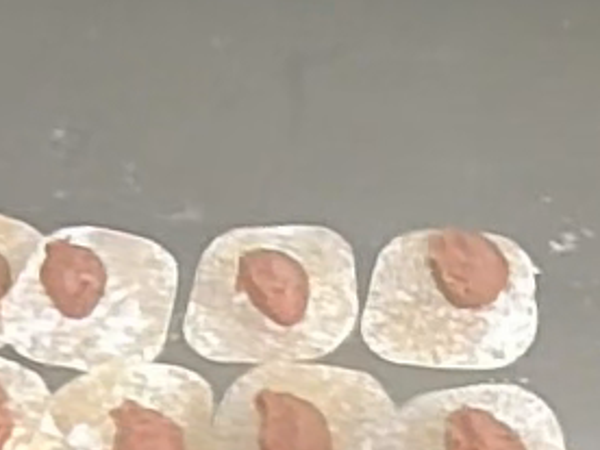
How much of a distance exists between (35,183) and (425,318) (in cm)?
21.7

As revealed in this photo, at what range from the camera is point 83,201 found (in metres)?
0.634

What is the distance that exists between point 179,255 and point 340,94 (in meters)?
0.133

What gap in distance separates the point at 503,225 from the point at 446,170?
0.046 metres

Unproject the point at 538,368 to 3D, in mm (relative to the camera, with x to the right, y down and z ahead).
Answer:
(108, 65, 555)

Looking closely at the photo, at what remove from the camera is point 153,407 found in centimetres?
54.9

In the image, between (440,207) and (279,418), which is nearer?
(279,418)

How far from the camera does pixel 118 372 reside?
0.568 meters

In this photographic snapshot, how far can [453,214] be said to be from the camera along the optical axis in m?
0.610

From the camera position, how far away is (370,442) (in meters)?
0.538

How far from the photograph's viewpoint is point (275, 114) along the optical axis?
66.8cm

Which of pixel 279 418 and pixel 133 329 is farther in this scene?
pixel 133 329

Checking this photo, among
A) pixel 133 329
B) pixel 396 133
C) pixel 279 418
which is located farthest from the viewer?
pixel 396 133

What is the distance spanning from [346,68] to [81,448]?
26.0 cm

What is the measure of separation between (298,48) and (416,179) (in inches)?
4.73

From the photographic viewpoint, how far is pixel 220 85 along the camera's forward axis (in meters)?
0.684

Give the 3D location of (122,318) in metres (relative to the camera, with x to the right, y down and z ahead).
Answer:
(-0.083, 0.044, 0.585)

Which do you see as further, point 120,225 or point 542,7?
point 542,7

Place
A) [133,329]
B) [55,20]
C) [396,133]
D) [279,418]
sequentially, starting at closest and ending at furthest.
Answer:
[279,418] < [133,329] < [396,133] < [55,20]

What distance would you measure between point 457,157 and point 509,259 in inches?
2.80

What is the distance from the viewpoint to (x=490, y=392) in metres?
0.549

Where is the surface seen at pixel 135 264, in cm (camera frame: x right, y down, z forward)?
(-8.0, 1.9, 60.7)

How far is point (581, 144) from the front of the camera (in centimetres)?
62.9
